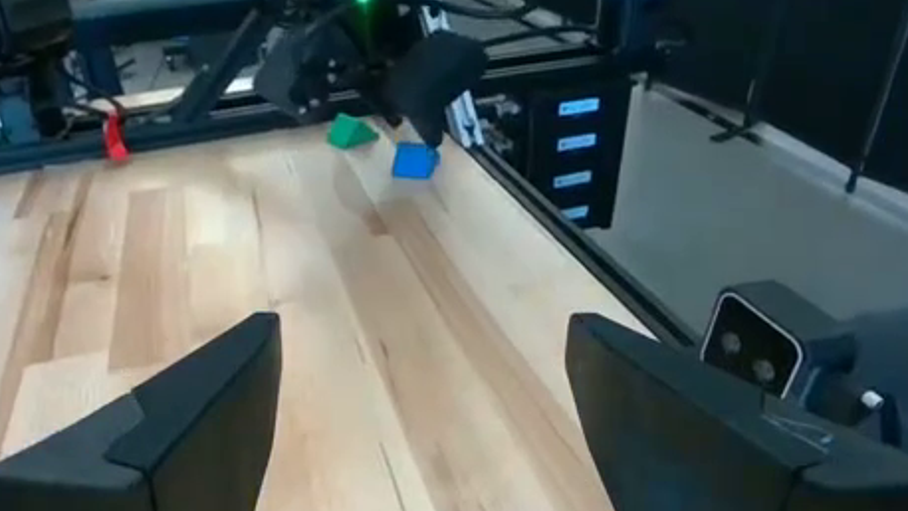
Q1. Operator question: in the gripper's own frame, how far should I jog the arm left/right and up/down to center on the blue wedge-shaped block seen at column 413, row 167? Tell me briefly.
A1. You'd move 23 mm right and 71 mm down.

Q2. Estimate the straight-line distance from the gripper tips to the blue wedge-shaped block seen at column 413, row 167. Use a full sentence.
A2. The straight-line distance between the gripper tips and the blue wedge-shaped block seen at column 413, row 167 is 392 mm.

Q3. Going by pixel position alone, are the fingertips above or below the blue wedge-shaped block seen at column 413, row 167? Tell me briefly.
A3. The fingertips appear below the blue wedge-shaped block seen at column 413, row 167 in the 2D image.

